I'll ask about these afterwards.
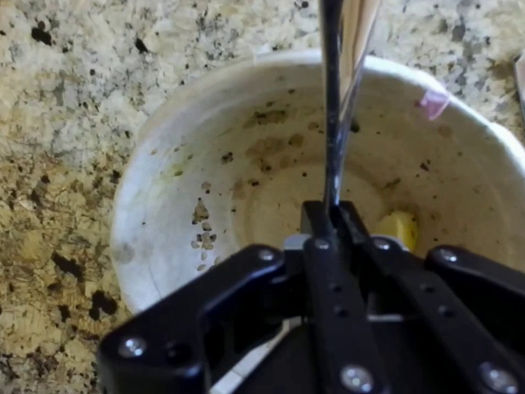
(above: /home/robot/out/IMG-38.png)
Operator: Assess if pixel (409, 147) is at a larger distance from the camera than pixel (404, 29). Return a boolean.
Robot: False
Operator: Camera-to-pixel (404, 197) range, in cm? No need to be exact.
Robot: 22cm from the camera.
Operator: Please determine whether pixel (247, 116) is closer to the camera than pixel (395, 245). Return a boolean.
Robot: False
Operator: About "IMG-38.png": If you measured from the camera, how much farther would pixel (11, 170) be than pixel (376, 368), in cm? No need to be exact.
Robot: by 24cm
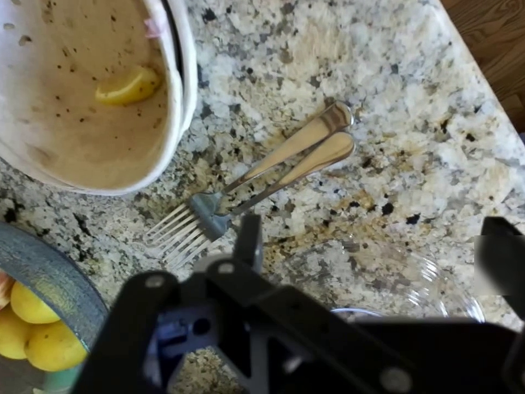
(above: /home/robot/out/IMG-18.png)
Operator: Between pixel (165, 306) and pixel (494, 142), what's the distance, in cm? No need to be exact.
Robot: 26cm or so.
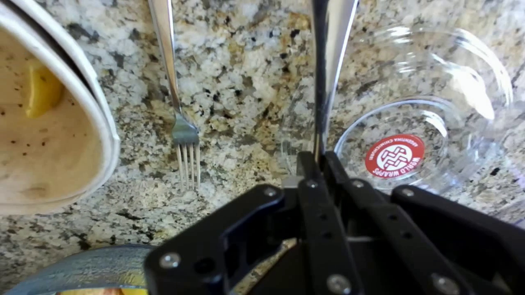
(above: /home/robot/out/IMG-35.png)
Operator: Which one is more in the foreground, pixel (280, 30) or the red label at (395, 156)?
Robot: Looks like pixel (280, 30).
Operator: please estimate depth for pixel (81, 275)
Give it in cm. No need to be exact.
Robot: The depth is 27cm.
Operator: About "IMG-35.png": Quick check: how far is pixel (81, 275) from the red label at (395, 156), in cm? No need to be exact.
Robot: Close to 30cm.
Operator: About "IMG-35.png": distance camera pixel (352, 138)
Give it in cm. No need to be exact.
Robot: Maybe 31cm.
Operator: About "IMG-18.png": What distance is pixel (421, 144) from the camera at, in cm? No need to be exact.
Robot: I'd say 28cm.
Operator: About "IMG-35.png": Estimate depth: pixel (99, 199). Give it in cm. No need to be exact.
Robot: 34cm.
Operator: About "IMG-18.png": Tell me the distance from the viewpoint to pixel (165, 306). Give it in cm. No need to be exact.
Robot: 10cm, roughly.
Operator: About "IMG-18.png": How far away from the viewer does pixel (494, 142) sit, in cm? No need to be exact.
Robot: 27cm from the camera.
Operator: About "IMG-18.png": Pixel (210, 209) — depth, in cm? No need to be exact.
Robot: That's 36cm.
